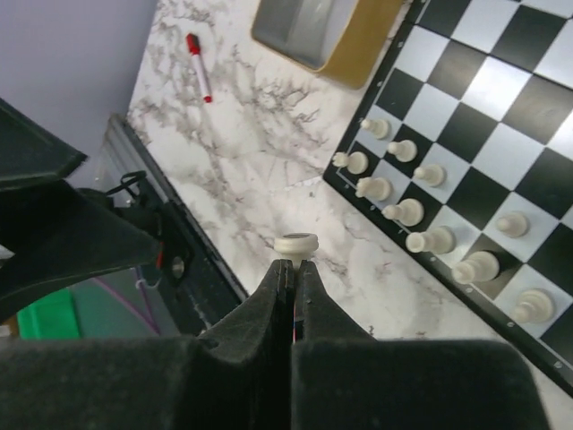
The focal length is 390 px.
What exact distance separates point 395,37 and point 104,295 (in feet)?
2.340

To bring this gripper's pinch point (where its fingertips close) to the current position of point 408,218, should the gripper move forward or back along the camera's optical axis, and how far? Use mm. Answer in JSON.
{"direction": "forward", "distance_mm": 126}

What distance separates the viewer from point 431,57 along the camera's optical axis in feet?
0.888

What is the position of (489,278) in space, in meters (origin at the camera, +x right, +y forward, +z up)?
(0.127, 0.234, -0.039)

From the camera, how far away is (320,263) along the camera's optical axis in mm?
370

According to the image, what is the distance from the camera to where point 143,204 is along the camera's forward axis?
63.4 centimetres

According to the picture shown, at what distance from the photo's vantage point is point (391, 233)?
0.294 meters

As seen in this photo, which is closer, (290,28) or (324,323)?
(324,323)

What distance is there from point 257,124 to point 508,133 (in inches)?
10.77

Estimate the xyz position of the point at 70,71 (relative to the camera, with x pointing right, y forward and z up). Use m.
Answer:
(-0.362, 0.673, 0.241)

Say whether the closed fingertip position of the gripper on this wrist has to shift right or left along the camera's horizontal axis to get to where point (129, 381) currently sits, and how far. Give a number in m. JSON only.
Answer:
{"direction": "left", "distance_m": 0.018}

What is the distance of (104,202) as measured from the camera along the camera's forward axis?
494 millimetres

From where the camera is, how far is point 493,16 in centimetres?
23.9

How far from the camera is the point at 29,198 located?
0.228 meters

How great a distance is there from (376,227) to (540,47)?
0.168m

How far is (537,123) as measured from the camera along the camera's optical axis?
8.67 inches

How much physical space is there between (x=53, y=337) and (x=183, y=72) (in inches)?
24.88

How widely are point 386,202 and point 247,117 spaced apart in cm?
22.2

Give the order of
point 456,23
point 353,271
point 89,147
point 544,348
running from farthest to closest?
point 89,147 > point 353,271 > point 456,23 > point 544,348

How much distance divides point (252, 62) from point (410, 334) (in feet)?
1.097

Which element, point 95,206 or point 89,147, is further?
point 89,147

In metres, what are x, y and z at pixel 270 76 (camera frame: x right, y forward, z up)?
(-0.016, 0.423, 0.150)

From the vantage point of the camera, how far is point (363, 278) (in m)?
0.332

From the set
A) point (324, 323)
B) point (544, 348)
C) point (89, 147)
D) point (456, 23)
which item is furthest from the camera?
point (89, 147)

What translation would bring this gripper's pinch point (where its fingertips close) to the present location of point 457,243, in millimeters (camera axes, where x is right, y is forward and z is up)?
(111, 106, 1)

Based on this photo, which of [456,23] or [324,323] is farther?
[456,23]

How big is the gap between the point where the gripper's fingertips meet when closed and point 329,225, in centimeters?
21.5
